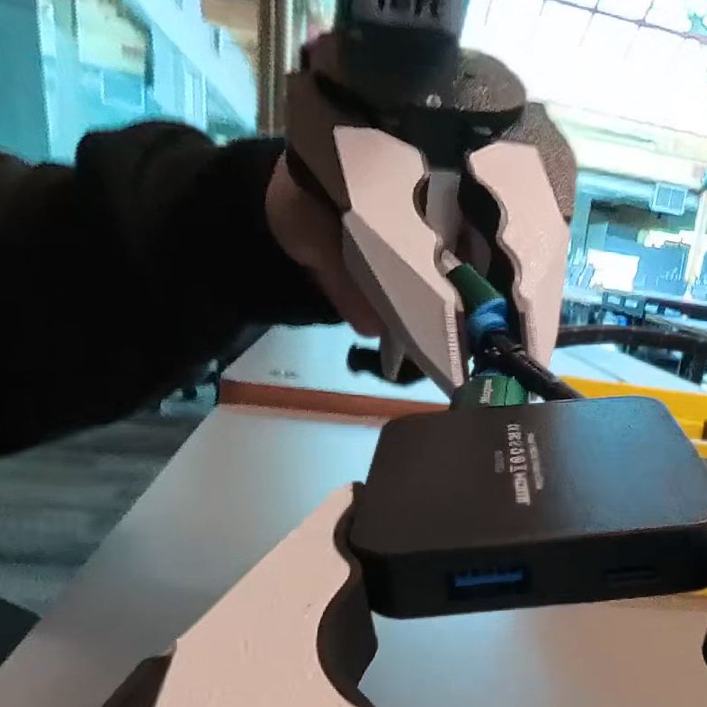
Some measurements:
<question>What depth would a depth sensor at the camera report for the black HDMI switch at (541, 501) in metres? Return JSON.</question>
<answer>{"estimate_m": 0.112}</answer>
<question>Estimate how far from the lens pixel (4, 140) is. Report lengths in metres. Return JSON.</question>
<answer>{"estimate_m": 5.727}</answer>
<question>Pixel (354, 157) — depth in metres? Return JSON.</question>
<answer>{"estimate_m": 0.246}</answer>
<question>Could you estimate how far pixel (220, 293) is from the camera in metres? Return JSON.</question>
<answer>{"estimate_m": 0.344}</answer>
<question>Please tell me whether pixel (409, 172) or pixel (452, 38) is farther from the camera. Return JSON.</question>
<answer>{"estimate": "pixel (452, 38)"}</answer>
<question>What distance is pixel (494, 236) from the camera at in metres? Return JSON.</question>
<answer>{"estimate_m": 0.242}</answer>
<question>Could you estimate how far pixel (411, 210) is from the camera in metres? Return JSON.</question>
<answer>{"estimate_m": 0.229}</answer>
